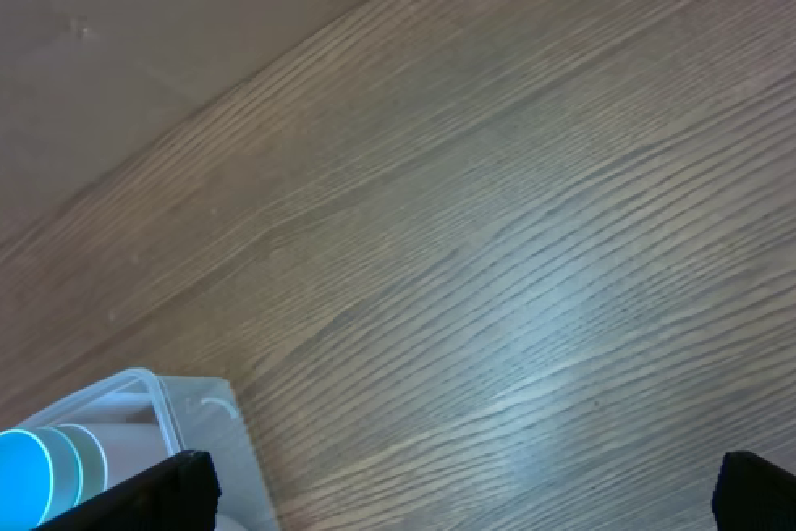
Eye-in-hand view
Input: Relative to where the hand is now, is the blue cup seen at x=26, y=468 left or right?
Output: left
Input: Measured only along the gripper's pointing direction, how far away from the fingertips is the blue cup seen at x=26, y=468?
Output: 20.4 centimeters
